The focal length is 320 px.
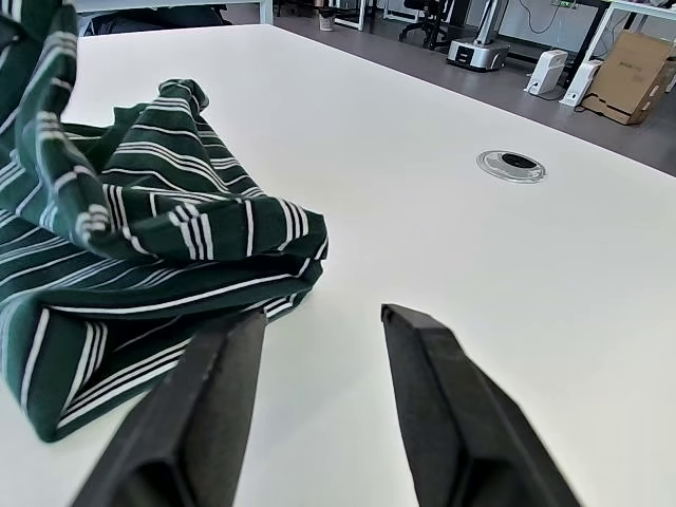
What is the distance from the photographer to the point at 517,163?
0.333m

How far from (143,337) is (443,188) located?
0.257 meters

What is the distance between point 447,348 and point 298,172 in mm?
250

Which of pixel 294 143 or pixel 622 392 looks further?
pixel 294 143

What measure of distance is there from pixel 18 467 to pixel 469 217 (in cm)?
29.5

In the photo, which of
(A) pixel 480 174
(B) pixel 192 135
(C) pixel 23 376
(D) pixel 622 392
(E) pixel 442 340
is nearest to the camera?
(E) pixel 442 340

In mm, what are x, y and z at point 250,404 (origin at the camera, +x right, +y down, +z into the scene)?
(-22, 34, 84)

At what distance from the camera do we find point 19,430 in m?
0.125

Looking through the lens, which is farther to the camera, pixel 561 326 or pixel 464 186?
pixel 464 186

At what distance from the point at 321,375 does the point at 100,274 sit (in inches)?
4.76

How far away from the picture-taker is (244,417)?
3.08 inches

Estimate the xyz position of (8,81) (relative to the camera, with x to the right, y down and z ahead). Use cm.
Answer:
(-13.9, -8.2, 13.1)

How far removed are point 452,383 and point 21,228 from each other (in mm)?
232

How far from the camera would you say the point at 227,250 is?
0.141 m

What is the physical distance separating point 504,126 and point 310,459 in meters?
0.430

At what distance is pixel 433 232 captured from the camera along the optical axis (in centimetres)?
24.3

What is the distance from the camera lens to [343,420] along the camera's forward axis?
140 mm

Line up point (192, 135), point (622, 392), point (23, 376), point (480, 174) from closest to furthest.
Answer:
point (23, 376)
point (622, 392)
point (192, 135)
point (480, 174)

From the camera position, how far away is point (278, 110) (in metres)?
0.384

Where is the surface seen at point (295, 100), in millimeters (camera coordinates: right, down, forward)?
(-51, -221, 409)

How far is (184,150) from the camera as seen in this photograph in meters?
0.219

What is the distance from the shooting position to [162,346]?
14.7 centimetres
